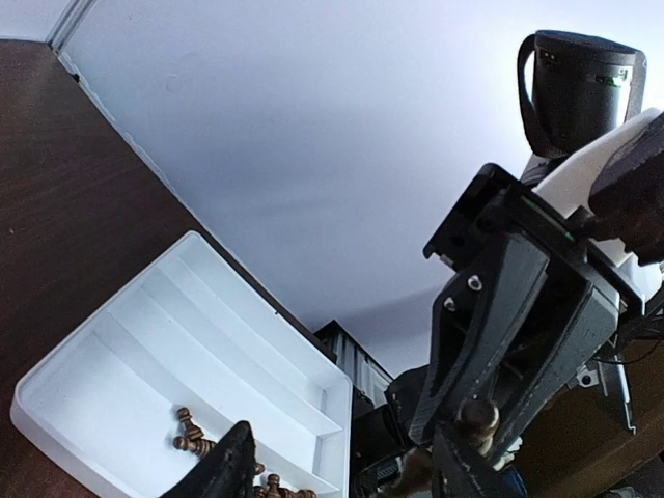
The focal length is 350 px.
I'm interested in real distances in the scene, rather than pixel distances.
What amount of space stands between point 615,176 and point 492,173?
0.187 feet

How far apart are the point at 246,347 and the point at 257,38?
41.1cm

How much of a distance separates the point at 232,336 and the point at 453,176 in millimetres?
369

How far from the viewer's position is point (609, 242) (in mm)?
120

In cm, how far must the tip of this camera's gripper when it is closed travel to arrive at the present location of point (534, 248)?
9.0

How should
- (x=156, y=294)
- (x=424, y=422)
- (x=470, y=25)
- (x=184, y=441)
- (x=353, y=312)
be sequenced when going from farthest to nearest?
1. (x=353, y=312)
2. (x=470, y=25)
3. (x=156, y=294)
4. (x=184, y=441)
5. (x=424, y=422)

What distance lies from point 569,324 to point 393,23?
1.504 ft

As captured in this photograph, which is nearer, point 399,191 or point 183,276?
point 183,276

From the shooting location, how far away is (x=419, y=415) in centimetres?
10.9

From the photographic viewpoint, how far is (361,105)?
1.474ft

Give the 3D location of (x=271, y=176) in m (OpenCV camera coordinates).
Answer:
(-0.101, -0.119, 0.489)

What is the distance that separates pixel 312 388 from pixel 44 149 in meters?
0.426

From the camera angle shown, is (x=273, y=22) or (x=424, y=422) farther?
(x=273, y=22)

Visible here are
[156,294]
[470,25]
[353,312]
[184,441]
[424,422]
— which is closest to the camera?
[424,422]

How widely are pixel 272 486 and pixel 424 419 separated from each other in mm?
227

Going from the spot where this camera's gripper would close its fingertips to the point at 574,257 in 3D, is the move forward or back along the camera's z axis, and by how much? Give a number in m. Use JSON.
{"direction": "forward", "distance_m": 0.022}

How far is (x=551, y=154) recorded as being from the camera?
16.2 cm

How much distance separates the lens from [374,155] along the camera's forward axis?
1.557 ft

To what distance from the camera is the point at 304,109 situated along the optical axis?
45.3cm

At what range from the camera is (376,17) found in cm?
40.1

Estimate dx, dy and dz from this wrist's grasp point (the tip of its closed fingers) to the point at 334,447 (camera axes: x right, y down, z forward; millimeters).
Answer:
(-8, 150, 246)

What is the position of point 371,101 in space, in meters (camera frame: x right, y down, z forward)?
(0.042, -0.217, 0.446)

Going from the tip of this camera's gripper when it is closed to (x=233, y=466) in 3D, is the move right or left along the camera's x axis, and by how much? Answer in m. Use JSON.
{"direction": "left", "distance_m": 0.027}

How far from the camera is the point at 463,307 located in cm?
14.3

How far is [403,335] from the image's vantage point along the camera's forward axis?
587 mm

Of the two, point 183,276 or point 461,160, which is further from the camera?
point 461,160

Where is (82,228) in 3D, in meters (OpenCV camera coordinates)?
(-0.249, -0.029, 0.273)
